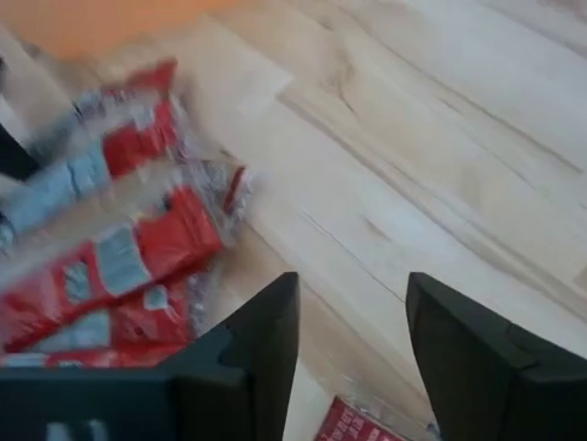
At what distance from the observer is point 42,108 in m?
0.37

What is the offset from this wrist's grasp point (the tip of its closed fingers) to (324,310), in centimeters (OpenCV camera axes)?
(0.2, 3.3, 11.9)

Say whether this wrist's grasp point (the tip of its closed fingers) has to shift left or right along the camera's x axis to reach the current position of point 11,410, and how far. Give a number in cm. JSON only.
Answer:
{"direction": "left", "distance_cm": 4.1}

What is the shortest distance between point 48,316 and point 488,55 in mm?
315

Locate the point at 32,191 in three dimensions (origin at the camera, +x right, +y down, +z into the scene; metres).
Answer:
(-0.171, -0.019, 0.268)

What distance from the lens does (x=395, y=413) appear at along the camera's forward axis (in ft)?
0.65

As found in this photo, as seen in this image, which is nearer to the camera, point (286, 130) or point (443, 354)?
point (443, 354)

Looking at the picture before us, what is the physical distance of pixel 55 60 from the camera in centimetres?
38.6

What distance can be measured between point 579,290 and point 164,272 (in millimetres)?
218

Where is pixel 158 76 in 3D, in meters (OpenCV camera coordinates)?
(-0.102, -0.109, 0.305)

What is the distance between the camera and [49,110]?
365 millimetres

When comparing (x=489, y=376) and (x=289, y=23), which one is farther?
(x=289, y=23)

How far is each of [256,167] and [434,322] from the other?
0.21 metres

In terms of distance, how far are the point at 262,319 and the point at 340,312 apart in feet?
0.51

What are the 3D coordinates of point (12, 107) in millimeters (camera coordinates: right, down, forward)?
(-264, -107, 385)

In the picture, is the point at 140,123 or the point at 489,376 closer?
the point at 489,376

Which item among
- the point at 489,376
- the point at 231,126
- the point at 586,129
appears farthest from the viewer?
the point at 231,126

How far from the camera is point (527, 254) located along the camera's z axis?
20.1cm

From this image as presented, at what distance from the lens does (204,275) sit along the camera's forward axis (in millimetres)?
252

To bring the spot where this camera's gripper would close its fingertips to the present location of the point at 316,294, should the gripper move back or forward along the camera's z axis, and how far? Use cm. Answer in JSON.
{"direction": "forward", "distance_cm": 12.3}

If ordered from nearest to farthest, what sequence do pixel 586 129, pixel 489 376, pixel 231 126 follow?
1. pixel 489 376
2. pixel 586 129
3. pixel 231 126

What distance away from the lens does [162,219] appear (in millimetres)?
235

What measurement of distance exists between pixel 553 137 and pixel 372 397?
0.17 metres

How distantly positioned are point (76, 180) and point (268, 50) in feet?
0.54

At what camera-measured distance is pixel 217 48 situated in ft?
1.05

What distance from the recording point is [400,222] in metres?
0.23

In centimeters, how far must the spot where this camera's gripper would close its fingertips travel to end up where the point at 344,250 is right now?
12.7
